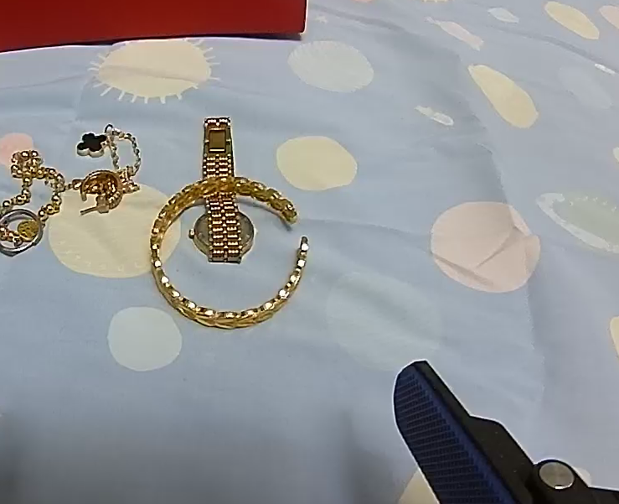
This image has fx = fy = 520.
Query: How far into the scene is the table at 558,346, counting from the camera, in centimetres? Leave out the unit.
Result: 18.1
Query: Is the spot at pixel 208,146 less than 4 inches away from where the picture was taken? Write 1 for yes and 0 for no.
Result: 0
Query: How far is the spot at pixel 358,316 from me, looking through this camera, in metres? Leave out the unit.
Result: 0.178
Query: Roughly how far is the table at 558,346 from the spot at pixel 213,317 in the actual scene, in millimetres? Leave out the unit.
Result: 131
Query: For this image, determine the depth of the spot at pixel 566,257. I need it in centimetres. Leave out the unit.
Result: 20.7
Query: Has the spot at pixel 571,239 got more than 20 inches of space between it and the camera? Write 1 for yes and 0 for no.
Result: 0
